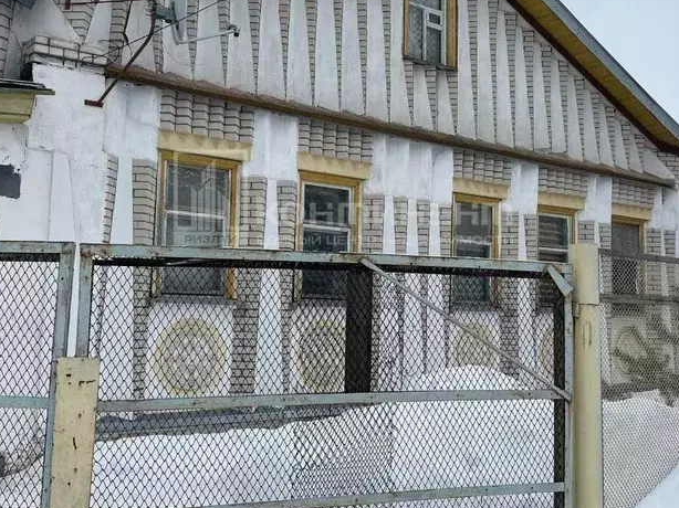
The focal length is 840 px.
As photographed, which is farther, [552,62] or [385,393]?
[552,62]

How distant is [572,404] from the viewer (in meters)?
4.33

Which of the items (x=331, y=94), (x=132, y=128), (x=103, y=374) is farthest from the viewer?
(x=331, y=94)

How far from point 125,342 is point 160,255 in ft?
9.94

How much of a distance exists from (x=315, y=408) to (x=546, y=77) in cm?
821

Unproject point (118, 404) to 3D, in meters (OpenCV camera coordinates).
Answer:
(-0.88, 0.60, 3.39)

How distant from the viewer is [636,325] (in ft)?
18.2

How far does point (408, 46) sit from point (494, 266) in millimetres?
6529

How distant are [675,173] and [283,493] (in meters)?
10.7

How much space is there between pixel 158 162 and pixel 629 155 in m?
7.56

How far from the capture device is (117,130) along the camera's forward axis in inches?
302

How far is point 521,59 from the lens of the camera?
11304 millimetres

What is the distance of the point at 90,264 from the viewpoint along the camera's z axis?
3420 millimetres

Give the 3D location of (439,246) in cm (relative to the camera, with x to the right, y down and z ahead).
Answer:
(122, -9, 1011)

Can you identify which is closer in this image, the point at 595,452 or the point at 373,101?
the point at 595,452

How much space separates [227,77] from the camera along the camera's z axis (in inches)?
332

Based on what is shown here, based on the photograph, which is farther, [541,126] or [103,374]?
[541,126]

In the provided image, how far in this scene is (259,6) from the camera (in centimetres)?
882

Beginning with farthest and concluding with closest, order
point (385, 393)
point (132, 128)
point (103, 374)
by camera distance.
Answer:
1. point (132, 128)
2. point (103, 374)
3. point (385, 393)

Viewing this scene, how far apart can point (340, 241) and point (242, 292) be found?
9.68 feet

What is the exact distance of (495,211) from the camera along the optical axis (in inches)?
424

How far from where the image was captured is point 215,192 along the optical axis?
8497 millimetres

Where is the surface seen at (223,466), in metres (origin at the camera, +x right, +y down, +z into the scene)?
(-0.58, 1.06, 4.22)
